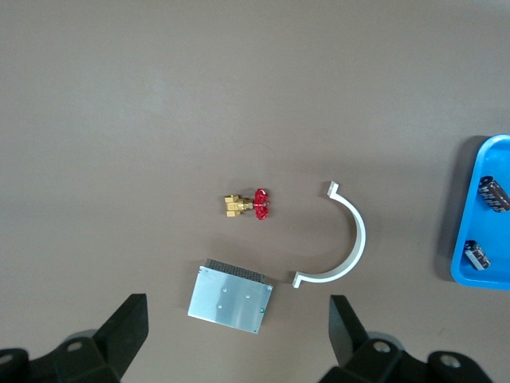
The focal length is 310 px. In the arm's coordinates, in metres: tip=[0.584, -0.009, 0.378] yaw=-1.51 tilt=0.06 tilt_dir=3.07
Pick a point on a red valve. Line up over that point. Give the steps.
Red valve: pixel (260, 201)
Going straight down, the gripper lands at: (252, 202)
Gap right in the image ≈ 0.013 m
Gap up in the image ≈ 0.001 m
Image right, in the arm's axes = (cos(yaw), sin(yaw)) = (cos(-1.51), sin(-1.51)) = (0.061, -0.998)
Image up, in the arm's axes = (-sin(yaw), cos(yaw)) = (0.998, 0.061)
Move = gap right · image right + gap up · image up = 0.013 · (0.061, -0.998) + 0.001 · (0.998, 0.061) = (0.002, -0.013) m
Goal = tip + move = (0.584, -0.009) + (0.002, -0.013) = (0.586, -0.022) m
Distance to move = √(0.002² + (-0.013)²) = 0.013 m
Lined up to begin with (within 0.02 m)? 0.013 < 0.02, so yes
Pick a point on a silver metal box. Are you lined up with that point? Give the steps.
Silver metal box: pixel (231, 294)
Going straight down, the gripper lands at: (252, 202)
Gap right in the image ≈ -0.041 m
Gap up in the image ≈ -0.164 m
Image right, in the arm's axes = (cos(yaw), sin(yaw)) = (cos(-1.51), sin(-1.51)) = (0.061, -0.998)
Image up, in the arm's axes = (-sin(yaw), cos(yaw)) = (0.998, 0.061)
Move = gap right · image right + gap up · image up = -0.041 · (0.061, -0.998) + (-0.164) · (0.998, 0.061) = (-0.166, 0.031) m
Goal = tip + move = (0.584, -0.009) + (-0.166, 0.031) = (0.418, 0.022) m
Distance to move = √((-0.166)² + 0.031²) = 0.169 m
Lined up (within 0.02 m)? 0.169 ≥ 0.02, so no
